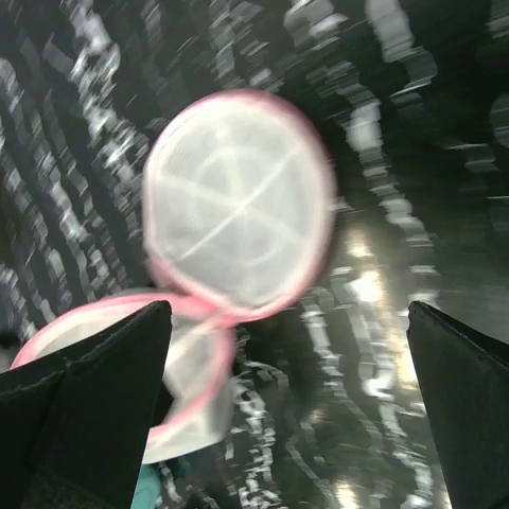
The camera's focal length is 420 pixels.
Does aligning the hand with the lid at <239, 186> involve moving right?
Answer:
no
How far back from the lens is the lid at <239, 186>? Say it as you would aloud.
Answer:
twelve inches
